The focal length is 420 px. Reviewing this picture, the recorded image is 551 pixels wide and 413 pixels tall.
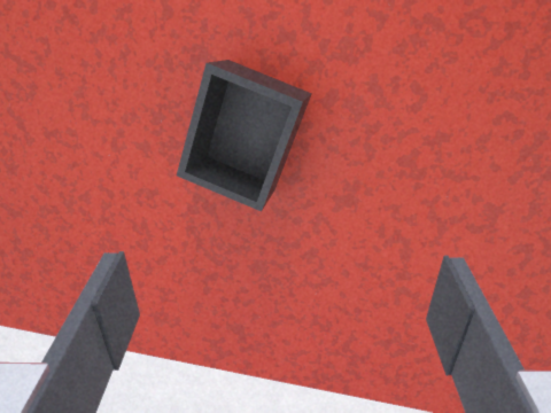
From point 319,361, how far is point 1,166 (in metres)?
0.47

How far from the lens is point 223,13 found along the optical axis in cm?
40.1

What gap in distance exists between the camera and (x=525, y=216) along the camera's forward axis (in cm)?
41.1

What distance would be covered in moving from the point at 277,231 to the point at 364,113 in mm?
162

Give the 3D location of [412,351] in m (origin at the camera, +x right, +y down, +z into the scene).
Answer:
(0.164, 0.174, 0.496)

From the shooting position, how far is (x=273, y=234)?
0.48 meters

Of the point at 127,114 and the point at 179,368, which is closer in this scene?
the point at 127,114

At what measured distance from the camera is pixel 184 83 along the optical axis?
0.43 meters

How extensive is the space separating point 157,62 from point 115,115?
0.08 metres

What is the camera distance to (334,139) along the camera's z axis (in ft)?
1.39

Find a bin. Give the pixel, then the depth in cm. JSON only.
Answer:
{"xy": [241, 132], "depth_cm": 43.8}

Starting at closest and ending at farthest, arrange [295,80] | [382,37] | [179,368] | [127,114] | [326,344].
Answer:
1. [382,37]
2. [295,80]
3. [127,114]
4. [326,344]
5. [179,368]

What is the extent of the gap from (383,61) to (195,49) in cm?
18.5

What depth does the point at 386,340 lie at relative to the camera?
498mm

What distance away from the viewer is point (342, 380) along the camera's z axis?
1.750 ft

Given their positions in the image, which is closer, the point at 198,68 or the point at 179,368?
the point at 198,68

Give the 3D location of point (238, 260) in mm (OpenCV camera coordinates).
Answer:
(-45, 65, 500)

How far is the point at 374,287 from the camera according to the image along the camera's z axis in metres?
0.47
